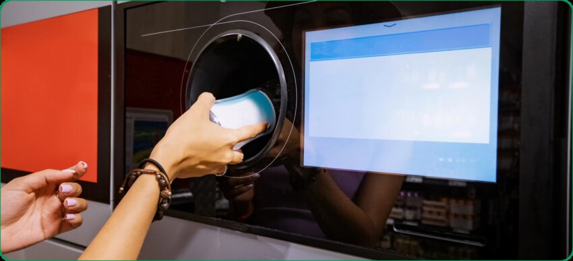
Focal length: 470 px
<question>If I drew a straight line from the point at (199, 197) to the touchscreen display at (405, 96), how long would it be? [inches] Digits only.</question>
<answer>14.2</answer>
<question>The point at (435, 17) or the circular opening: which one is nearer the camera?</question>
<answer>point at (435, 17)</answer>
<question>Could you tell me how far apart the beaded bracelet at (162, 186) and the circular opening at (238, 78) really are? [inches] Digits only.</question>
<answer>10.1</answer>
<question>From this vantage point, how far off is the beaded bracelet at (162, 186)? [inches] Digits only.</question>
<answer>22.5</answer>
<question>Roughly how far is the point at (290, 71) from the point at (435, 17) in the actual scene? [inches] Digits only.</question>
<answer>8.2</answer>
